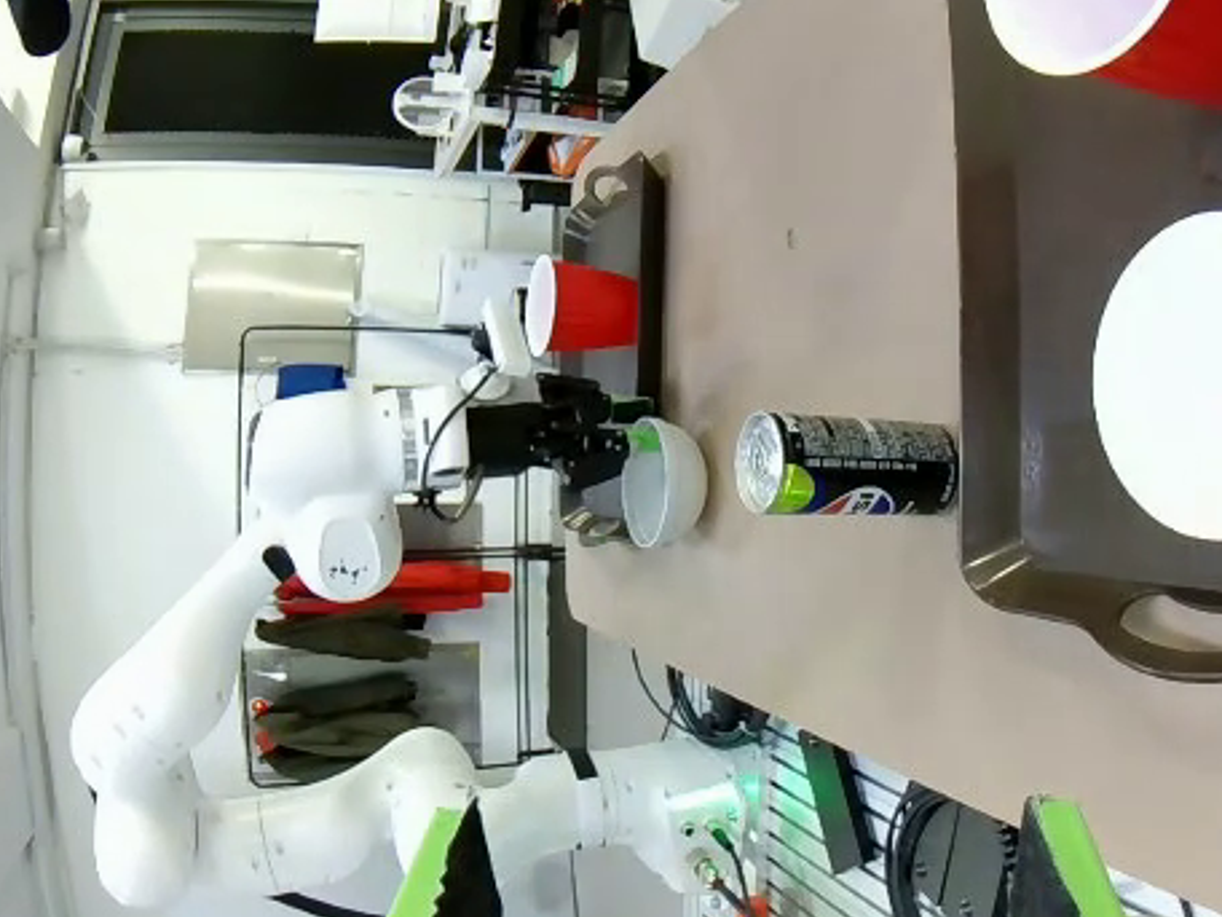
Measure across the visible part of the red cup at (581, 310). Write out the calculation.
Physical size ≈ 8.3 cm
Opposite edges: (581, 266), (581, 349)
Size in pixels = 349 - 266 = 83 px
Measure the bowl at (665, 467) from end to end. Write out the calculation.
Physical size ≈ 10.3 cm
Opposite edges: (664, 422), (664, 542)
Size in pixels = 542 - 422 = 120 px
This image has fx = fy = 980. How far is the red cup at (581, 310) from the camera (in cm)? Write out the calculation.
Depth = focal length · physical size / size in pixels = 980 · 8.3 / 83 = 98.0 cm
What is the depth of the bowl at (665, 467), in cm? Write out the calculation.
Depth = focal length · physical size / size in pixels = 980 · 10.3 / 120 = 84.1 cm
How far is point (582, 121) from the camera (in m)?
3.112
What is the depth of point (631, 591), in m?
1.087
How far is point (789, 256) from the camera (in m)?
0.698
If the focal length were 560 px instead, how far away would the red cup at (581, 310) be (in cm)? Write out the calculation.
Depth = focal length · physical size / size in pixels = 560 · 8.3 / 83 = 56.0 cm
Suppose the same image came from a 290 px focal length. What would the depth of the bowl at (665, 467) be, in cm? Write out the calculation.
Depth = focal length · physical size / size in pixels = 290 · 10.3 / 120 = 24.9 cm
